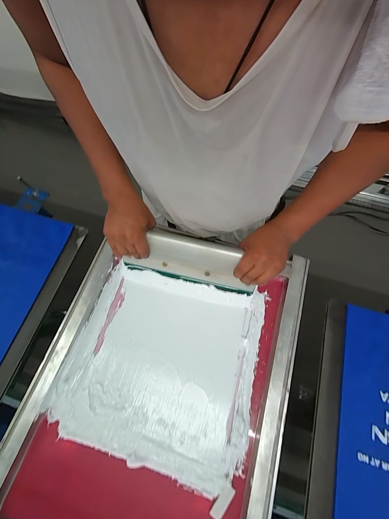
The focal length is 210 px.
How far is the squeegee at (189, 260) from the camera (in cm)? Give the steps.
Edges: (124, 257), (255, 288)
Physical span: about 28.6 cm
Span in the image = sqrt((255 - 124)^2 + (288 - 257)^2) = 135 px
Distance = focal length * physical span / span in the image = 210 * 28.6 / 135 = 44.5 cm
